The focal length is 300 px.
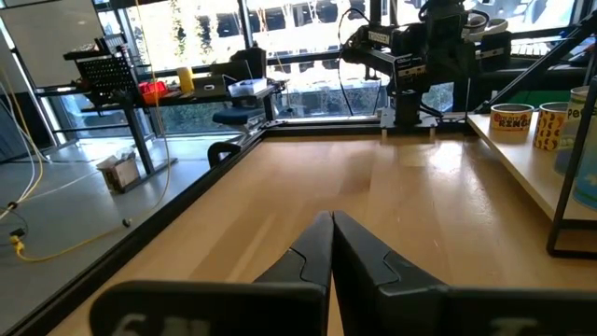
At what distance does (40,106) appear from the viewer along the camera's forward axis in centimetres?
391.1

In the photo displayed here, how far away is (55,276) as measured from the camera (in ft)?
5.668

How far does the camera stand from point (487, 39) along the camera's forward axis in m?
0.505

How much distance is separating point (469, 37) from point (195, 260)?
56.0cm

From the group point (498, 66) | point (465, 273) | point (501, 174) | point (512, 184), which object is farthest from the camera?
point (498, 66)

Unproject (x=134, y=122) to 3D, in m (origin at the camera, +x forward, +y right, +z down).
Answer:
(2.667, -1.480, -0.430)

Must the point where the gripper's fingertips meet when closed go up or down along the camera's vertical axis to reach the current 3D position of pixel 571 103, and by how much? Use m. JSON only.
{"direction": "up", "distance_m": 0.098}

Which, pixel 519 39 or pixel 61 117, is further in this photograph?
pixel 61 117

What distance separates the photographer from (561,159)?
37.1 cm

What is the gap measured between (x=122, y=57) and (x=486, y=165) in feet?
7.554

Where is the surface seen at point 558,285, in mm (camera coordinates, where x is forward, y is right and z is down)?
(279, 240, 106)

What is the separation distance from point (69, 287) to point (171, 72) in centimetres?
373.7

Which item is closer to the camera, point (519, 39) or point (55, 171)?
point (519, 39)

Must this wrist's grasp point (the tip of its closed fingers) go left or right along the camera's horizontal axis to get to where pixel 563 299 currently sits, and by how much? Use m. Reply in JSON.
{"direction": "right", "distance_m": 0.020}

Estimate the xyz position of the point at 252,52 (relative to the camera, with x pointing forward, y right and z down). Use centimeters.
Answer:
(260.7, -42.4, -102.4)

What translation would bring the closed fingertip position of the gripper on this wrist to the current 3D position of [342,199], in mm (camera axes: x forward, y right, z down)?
(362, 55, 25)

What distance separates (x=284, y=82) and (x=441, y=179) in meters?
2.225

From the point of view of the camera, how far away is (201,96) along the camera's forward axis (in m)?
2.087

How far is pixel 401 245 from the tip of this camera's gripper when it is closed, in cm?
27.8

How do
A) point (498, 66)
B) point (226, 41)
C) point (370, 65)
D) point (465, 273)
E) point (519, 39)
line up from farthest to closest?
point (226, 41)
point (519, 39)
point (370, 65)
point (498, 66)
point (465, 273)

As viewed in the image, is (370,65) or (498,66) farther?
(370,65)

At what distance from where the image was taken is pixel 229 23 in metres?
3.319

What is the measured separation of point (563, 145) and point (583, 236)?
12.1 cm

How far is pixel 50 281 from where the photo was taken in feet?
5.566

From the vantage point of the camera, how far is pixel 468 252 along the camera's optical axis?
1.088 ft

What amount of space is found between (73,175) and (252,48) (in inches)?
94.87

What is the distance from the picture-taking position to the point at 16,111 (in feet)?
12.468
